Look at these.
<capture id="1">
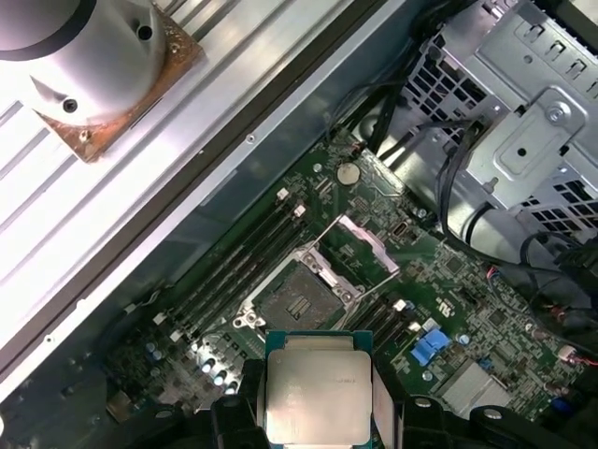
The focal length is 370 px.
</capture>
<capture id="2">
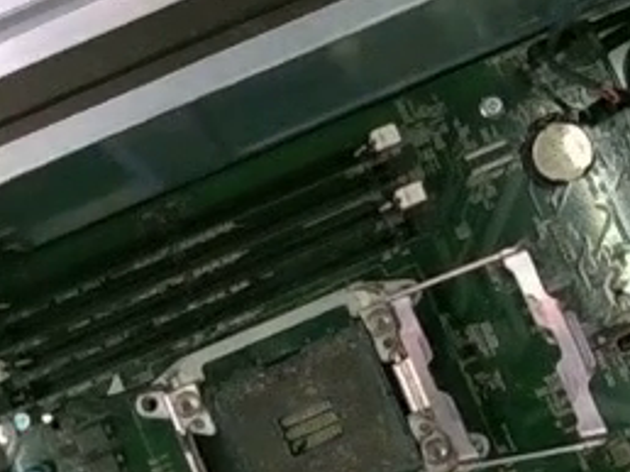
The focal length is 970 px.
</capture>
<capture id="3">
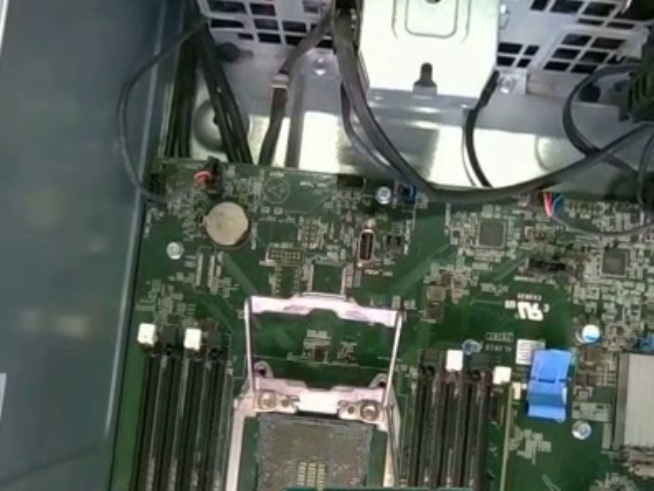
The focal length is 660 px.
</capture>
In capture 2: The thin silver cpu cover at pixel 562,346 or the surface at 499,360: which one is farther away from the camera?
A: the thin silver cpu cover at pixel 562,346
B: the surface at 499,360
B
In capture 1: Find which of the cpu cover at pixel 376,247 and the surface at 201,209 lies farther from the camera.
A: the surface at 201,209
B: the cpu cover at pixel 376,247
B
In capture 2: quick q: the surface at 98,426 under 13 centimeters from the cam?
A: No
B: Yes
A
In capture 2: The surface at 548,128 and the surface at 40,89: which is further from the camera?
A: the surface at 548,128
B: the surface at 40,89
A
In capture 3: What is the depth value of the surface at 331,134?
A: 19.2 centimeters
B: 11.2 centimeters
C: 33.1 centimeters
C
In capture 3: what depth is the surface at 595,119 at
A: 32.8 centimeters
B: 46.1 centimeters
A
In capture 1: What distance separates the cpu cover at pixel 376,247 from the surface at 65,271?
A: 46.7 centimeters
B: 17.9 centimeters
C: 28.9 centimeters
C
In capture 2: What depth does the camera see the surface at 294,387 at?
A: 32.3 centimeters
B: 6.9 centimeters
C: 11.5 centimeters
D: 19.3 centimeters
A
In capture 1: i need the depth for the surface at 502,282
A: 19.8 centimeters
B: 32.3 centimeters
B
